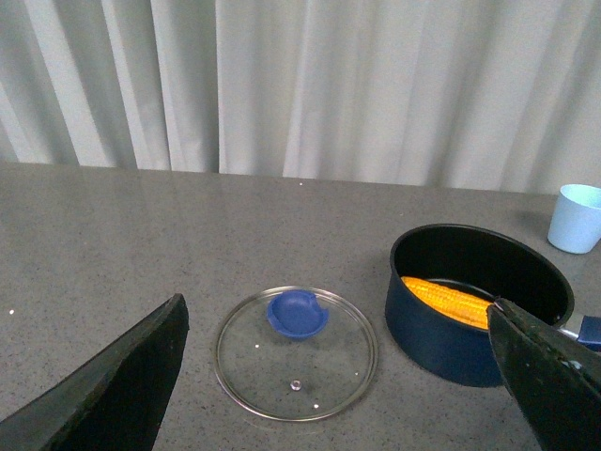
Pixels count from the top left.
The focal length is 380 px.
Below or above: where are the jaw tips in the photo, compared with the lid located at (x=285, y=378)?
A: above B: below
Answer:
A
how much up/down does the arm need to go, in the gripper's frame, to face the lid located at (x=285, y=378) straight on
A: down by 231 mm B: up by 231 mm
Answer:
A
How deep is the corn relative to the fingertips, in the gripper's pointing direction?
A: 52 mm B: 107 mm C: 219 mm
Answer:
C
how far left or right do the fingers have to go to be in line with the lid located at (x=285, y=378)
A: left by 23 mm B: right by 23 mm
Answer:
A
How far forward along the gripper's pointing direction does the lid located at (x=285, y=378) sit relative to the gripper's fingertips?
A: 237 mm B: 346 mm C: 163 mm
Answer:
C
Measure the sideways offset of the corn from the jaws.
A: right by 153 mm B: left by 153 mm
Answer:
A
